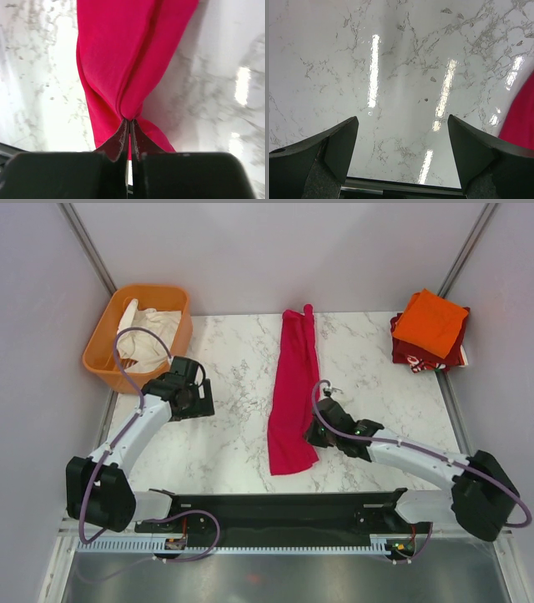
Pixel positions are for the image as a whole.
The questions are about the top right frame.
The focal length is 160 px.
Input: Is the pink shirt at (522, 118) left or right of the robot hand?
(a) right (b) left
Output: (a) right
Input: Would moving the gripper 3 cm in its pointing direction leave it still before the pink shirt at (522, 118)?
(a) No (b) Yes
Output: (b) Yes
